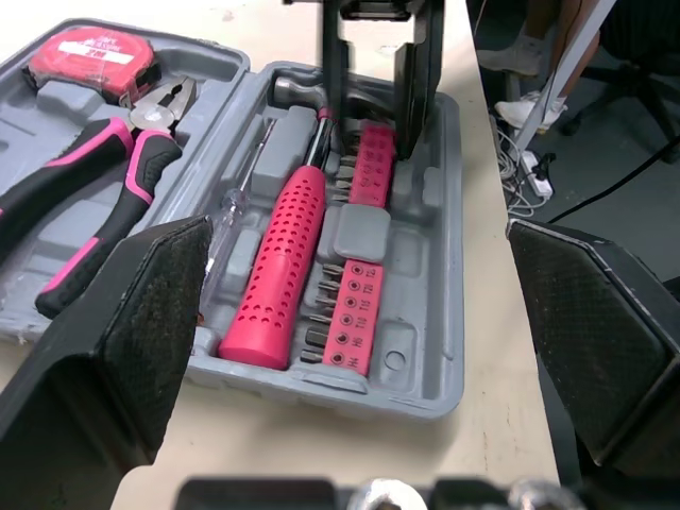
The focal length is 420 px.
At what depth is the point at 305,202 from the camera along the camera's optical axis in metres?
0.183

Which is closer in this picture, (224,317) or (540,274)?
(540,274)

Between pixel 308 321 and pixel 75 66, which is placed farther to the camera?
pixel 75 66

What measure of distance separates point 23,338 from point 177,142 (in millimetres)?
110

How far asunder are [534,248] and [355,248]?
0.289 ft

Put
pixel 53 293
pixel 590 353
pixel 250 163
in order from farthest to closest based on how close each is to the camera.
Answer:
pixel 250 163 → pixel 53 293 → pixel 590 353

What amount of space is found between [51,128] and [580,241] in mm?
240

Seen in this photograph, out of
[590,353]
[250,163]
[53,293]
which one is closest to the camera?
[590,353]

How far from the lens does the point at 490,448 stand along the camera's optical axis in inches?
6.15

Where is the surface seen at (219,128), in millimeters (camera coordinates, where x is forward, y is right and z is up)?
(206, -60, 63)

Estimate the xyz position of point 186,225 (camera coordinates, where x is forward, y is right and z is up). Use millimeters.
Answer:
(86, -32, 6)

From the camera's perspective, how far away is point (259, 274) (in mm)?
159

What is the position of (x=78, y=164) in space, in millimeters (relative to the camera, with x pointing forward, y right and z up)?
(178, -113, 39)

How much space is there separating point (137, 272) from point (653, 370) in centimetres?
7.7

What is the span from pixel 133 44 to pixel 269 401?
0.216 meters

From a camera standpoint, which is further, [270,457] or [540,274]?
[270,457]

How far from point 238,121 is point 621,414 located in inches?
7.69

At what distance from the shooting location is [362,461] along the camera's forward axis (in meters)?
0.149

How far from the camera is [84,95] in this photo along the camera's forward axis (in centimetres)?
21.1

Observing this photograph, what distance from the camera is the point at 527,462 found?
0.154 meters

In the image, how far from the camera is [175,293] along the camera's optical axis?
0.077m

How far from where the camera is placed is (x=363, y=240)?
17.2 cm

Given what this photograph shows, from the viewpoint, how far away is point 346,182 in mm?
204
